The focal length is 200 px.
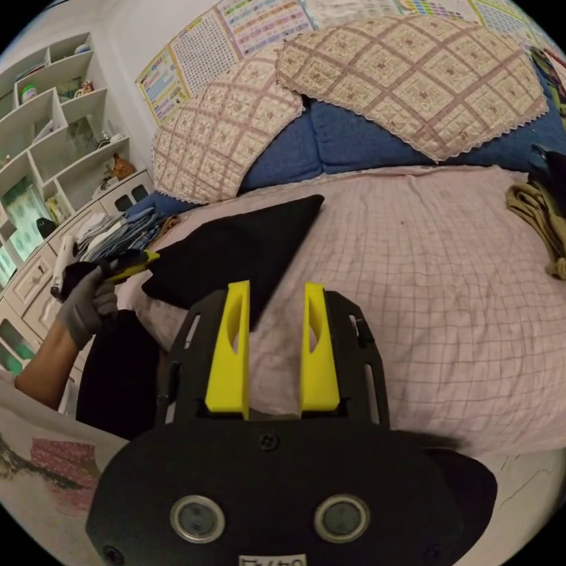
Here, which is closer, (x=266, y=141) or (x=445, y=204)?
(x=445, y=204)

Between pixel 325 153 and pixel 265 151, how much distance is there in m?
0.296

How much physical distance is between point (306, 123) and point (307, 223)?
26.42 inches

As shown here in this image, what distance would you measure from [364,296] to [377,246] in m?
0.138

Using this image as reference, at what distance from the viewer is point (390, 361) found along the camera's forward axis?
0.747 ft

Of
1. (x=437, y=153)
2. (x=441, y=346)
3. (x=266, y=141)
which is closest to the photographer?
(x=441, y=346)

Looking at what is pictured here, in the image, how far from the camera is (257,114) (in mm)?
821

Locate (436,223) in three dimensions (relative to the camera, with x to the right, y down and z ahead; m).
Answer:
(0.352, -0.139, 0.377)

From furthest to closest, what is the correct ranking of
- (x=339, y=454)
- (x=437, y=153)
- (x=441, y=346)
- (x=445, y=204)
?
(x=437, y=153) > (x=445, y=204) > (x=441, y=346) > (x=339, y=454)

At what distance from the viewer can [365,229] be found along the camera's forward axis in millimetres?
449

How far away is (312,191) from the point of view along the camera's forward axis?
74.8 centimetres

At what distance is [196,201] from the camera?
124.3 cm

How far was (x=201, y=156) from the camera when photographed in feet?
3.454

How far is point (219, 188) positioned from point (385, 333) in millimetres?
1166

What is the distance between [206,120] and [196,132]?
111 millimetres

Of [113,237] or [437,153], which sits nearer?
[437,153]

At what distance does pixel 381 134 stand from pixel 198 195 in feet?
3.605

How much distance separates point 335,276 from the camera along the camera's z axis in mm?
374

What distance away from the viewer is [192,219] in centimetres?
110.7

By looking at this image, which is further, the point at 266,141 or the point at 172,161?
the point at 172,161

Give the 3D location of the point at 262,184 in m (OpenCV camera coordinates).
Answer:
(-0.113, -0.536, 1.031)

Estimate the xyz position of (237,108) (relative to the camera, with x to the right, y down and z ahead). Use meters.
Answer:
(-0.243, -0.933, 0.841)

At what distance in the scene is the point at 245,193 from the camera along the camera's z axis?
1.110 m
